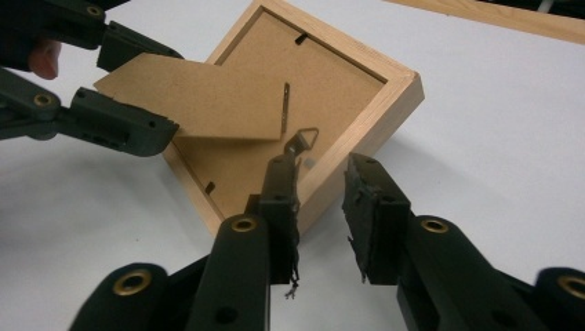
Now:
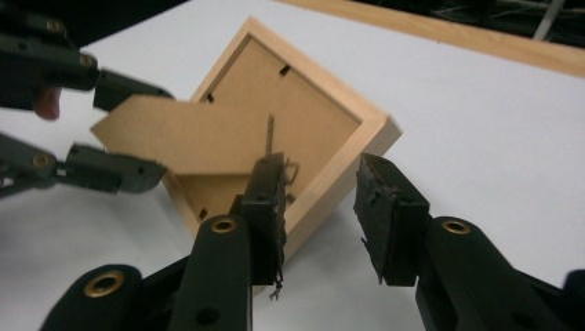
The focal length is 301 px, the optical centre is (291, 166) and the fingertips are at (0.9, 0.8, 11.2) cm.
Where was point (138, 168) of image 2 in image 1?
[149, 122]
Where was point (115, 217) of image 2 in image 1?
[114, 186]
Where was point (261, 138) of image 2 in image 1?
[277, 104]
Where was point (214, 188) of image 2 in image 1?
[223, 159]
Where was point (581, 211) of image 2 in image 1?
out of view
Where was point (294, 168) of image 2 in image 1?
[313, 133]
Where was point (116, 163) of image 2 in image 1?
[125, 113]
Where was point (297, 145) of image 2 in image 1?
[316, 110]
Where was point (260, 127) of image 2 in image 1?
[275, 93]
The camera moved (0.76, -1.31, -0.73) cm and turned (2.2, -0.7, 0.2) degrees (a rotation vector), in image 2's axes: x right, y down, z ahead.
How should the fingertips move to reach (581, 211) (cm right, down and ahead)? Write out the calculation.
Same point in image 1: out of view, so can't triangulate
Estimated depth ≈ 18.3 cm
Right of the camera ≈ 17.8 cm
Down from the camera ≈ 2.8 cm
From the fingertips = (right, down, depth) - fingertips = (17.8, 2.8, 18.3) - (0.9, 0.8, 11.2) = (16.9, 2.0, 7.1) cm
Between the fingers? no
